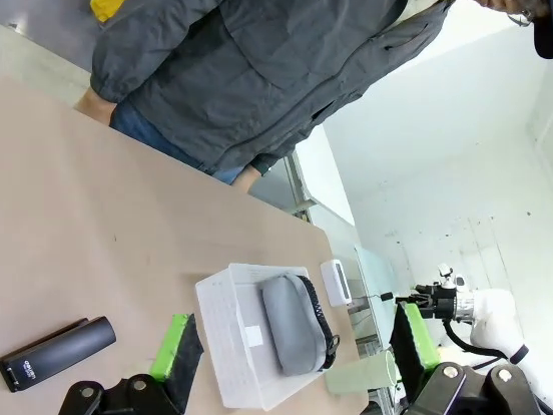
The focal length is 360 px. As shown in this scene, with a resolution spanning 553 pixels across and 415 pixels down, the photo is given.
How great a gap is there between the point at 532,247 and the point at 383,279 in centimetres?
183.8

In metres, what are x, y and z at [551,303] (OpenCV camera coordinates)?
(2.628, 0.909, 2.674)

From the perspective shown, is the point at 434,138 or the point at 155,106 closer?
the point at 155,106

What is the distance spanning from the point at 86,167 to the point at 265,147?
1.369 feet

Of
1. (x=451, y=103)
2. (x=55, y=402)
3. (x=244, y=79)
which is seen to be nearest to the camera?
(x=55, y=402)

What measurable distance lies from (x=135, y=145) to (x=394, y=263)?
3361 mm

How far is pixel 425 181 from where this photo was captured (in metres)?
3.60

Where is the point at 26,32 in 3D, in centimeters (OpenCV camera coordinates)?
(-113.7, -80.1, 124.0)

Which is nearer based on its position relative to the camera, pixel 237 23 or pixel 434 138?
pixel 237 23

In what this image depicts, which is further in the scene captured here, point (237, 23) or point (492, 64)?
point (492, 64)

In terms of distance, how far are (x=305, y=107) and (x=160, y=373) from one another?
0.61 metres

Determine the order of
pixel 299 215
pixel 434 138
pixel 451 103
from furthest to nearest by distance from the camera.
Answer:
pixel 434 138, pixel 451 103, pixel 299 215

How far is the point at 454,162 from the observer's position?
3515 millimetres

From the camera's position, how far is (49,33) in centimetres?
137.3

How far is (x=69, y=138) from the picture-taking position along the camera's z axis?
0.40m

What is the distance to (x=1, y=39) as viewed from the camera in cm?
110.6

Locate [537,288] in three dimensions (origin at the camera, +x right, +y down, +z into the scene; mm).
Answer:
(2509, 771, 2795)

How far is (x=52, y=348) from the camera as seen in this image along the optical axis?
0.26 meters

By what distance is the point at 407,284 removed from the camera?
338.8 cm

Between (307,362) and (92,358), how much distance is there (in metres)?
0.40

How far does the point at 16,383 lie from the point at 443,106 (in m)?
3.29

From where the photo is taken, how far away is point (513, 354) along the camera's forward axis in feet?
2.37

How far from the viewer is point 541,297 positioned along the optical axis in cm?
274.5
